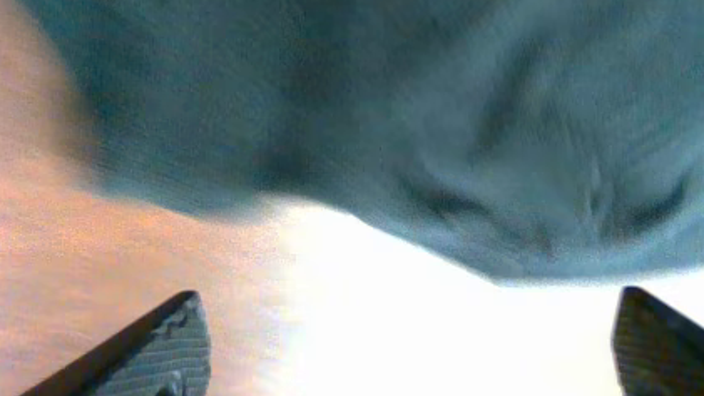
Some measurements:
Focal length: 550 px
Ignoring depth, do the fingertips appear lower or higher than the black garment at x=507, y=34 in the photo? Lower.
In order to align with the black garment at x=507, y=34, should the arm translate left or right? Right.
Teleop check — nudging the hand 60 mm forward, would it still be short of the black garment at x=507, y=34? Yes.
